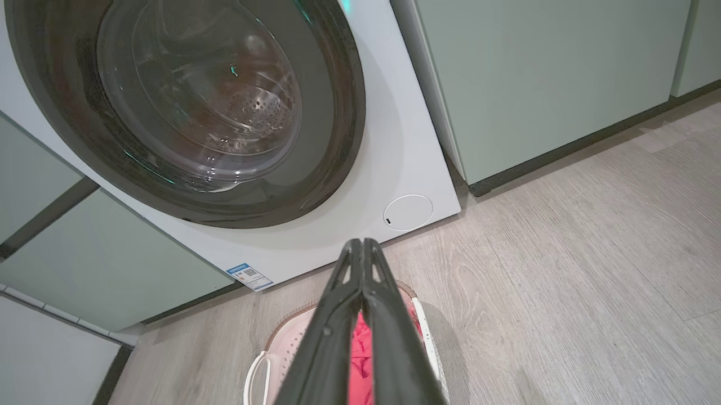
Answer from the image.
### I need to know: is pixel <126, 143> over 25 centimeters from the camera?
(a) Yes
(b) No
(a)

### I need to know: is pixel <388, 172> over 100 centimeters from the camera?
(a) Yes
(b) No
(b)

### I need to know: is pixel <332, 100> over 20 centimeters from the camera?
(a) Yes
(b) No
(a)

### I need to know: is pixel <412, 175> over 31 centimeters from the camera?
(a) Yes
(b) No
(a)

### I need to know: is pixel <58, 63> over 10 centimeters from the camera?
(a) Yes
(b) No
(a)

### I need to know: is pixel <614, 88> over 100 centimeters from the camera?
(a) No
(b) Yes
(a)

